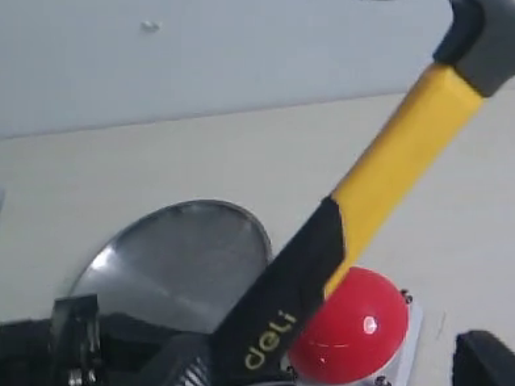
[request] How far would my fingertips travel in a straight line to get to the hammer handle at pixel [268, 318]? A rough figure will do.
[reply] 14 centimetres
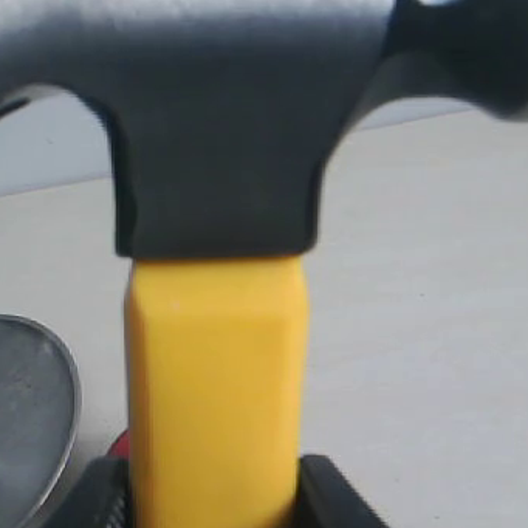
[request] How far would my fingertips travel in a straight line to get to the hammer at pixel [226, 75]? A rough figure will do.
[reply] 7 centimetres
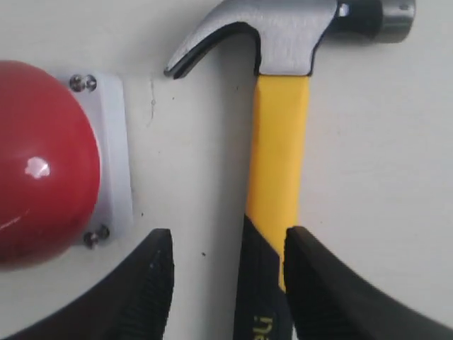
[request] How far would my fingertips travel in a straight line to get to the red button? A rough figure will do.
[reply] 9 centimetres
